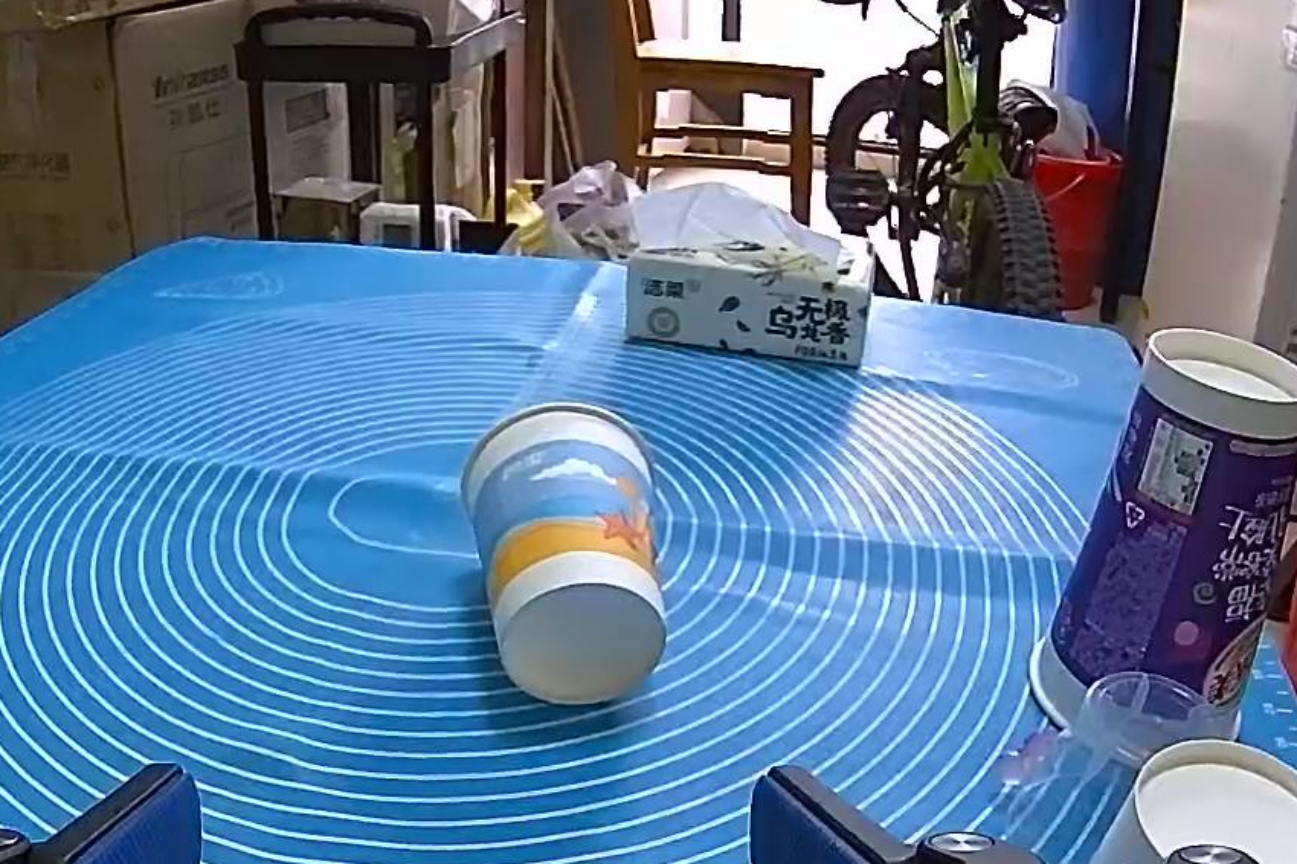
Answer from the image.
1. Looking at the cup near <559, 481>, how wide is it, in centimetres?
Something like 5.3 cm.
2. Give the depth of the tissue box near <678, 295> relative to the camera. [centimetres]
60.6 cm from the camera.
3. So how far away from us is the cup near <559, 481> in this picture, in centimetres?
Roughly 36.4 cm from the viewpoint.
